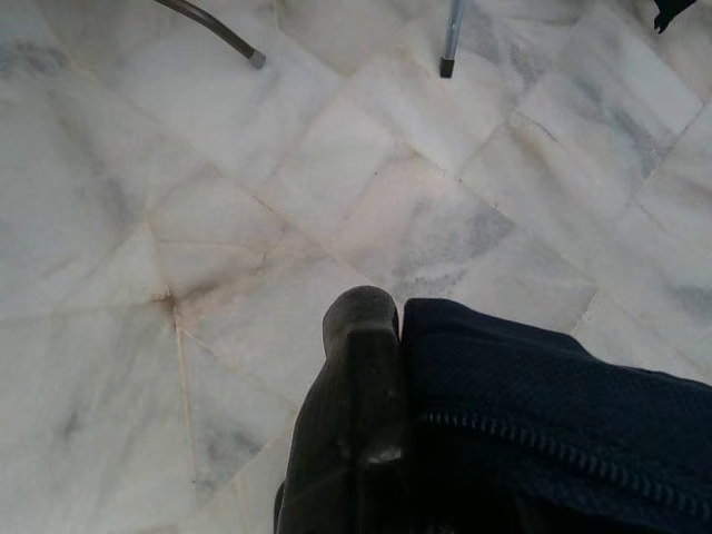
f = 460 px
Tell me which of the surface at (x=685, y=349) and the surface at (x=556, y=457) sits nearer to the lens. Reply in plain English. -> Depth-wise, of the surface at (x=685, y=349) and the surface at (x=556, y=457), the nearer is the surface at (x=556, y=457).
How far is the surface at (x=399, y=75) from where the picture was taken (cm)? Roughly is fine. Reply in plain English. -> The camera is separated from the surface at (x=399, y=75) by 85 cm.
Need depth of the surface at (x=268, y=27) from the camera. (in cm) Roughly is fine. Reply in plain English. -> The distance from the camera to the surface at (x=268, y=27) is 85 cm.
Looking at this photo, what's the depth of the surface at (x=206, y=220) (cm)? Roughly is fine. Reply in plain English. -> The surface at (x=206, y=220) appears at a camera distance of 74 cm.
